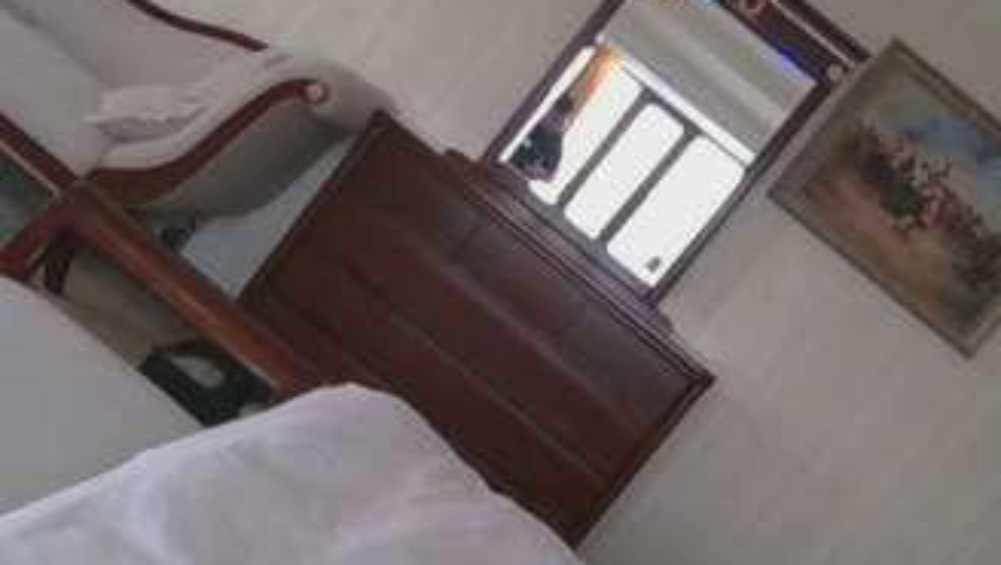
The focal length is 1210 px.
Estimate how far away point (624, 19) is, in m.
3.627
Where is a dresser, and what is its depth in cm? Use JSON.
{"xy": [419, 282], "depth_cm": 330.2}
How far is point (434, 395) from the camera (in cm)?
333.0
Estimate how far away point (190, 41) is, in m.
3.604
